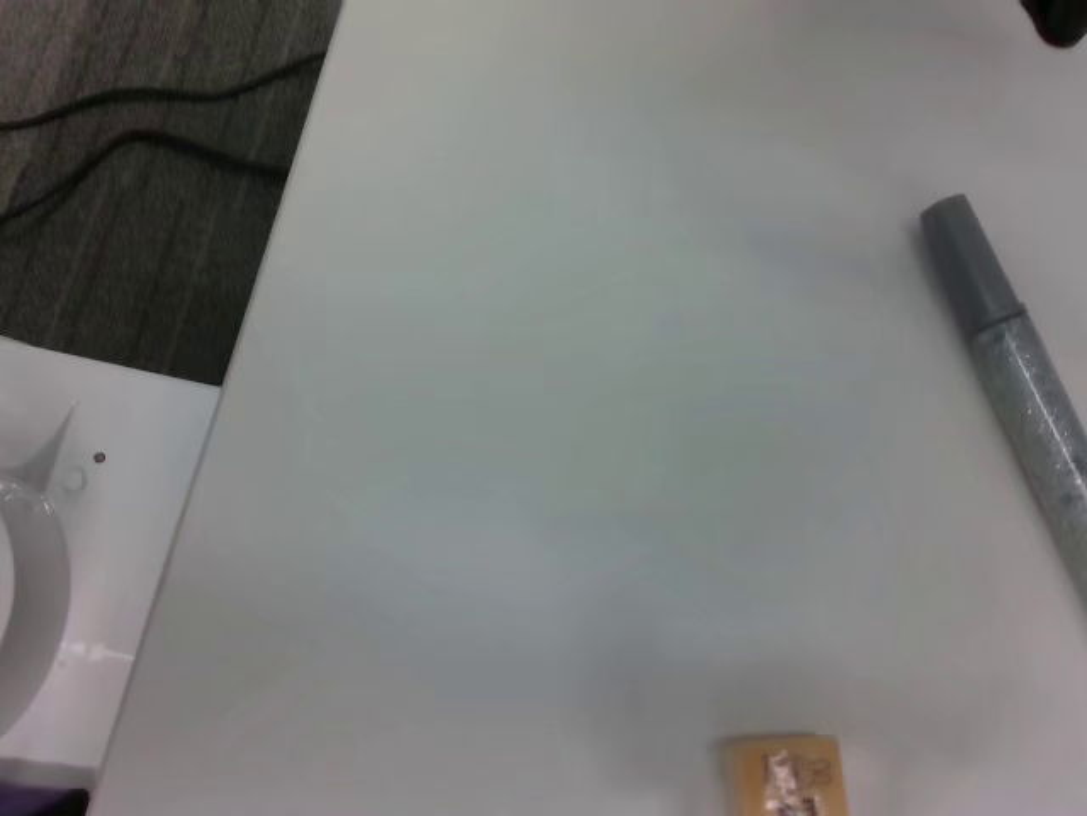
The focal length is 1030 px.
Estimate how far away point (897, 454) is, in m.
0.244
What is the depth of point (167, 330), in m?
1.093
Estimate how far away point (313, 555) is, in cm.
22.4
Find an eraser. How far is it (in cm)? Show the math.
Pixel: (782, 774)
Edges: (722, 775), (843, 775)
Apparent size = 843 - 722 = 121 px
Actual size ≈ 2.5 cm
Distance = focal length * actual size / apparent size = 1030 * 2.5 / 121 = 21.3 cm
